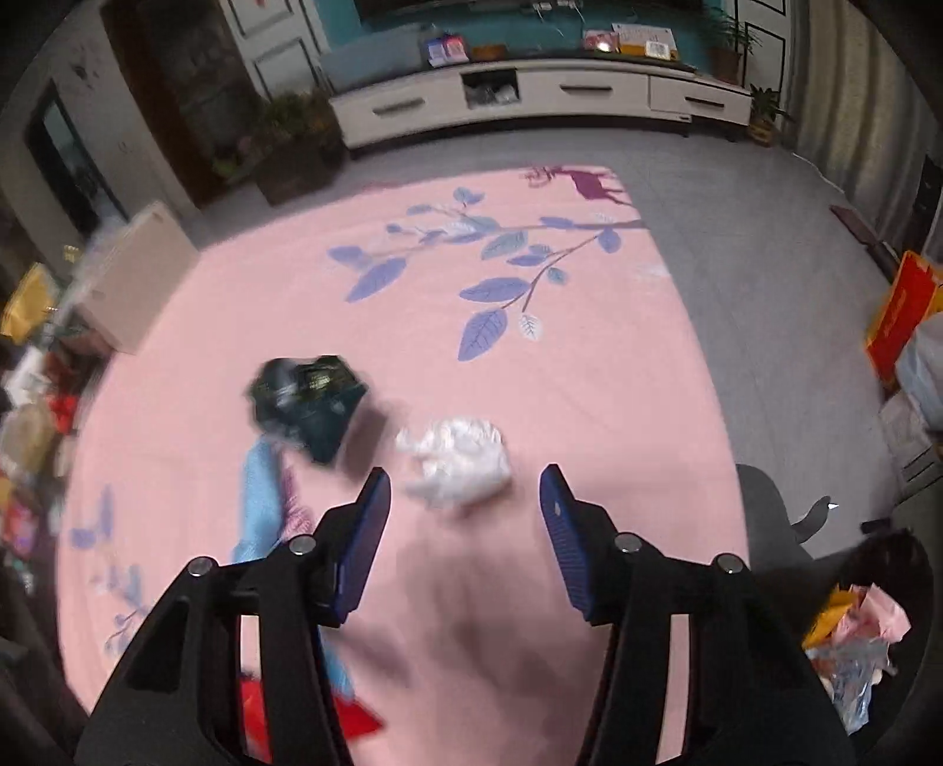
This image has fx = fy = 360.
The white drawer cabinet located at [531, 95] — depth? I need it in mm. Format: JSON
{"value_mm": 1213}
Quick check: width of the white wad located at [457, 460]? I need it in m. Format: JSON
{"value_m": 0.039}
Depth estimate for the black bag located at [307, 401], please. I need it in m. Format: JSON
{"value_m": 0.168}
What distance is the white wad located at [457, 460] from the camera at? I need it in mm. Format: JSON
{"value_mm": 151}
